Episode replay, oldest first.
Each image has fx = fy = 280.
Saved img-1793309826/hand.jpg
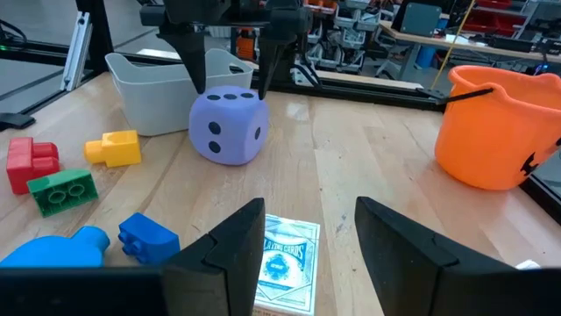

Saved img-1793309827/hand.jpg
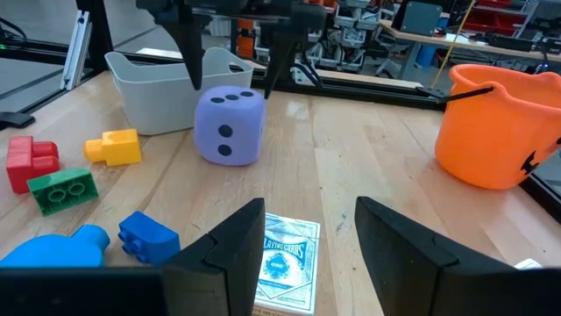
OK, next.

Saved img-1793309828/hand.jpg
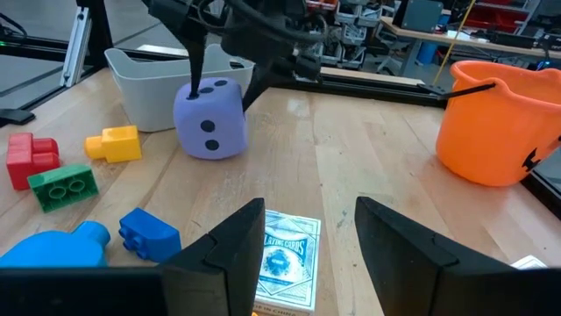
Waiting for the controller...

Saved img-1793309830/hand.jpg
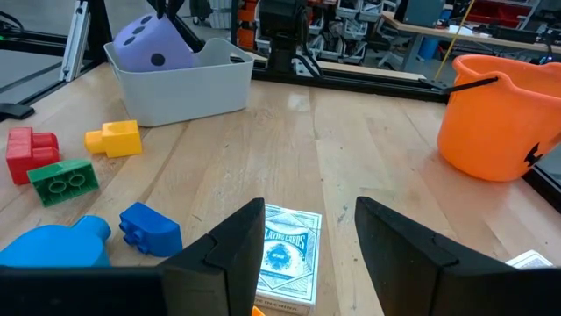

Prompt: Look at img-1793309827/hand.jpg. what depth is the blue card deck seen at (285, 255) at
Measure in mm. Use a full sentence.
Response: In camera coordinates, the blue card deck seen at (285, 255) has a depth of 242 mm.

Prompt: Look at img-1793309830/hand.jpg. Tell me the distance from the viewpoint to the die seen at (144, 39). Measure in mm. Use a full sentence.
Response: Along the camera's viewing axis, the die seen at (144, 39) is 365 mm out.

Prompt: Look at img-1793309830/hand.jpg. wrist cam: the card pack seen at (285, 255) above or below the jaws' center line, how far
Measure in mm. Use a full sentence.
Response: Looking through the wrist camera, the vertical separation between the gripper's forward line and the card pack seen at (285, 255) is 100 mm down.

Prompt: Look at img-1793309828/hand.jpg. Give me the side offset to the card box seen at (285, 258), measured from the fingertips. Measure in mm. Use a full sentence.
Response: For the fingers to line up with the card box seen at (285, 258), the hand should shift 8 mm to the left.

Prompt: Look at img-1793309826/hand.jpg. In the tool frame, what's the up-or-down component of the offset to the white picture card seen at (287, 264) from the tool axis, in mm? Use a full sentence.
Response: To line the gripper up with the white picture card seen at (287, 264) in its own frame, it must move 109 mm down.

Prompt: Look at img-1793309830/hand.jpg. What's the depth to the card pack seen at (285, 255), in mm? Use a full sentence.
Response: Seen from the camera, the card pack seen at (285, 255) lies at a depth of 234 mm.

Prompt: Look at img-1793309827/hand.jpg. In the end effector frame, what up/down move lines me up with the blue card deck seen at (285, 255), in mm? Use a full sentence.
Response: In the tool frame, the up-or-down offset from the tool line to the blue card deck seen at (285, 255) is 106 mm down.

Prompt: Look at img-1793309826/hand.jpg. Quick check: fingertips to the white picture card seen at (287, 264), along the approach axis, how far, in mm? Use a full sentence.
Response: Measured along the approach axis, the fingertips are short of the white picture card seen at (287, 264) by 94 mm.

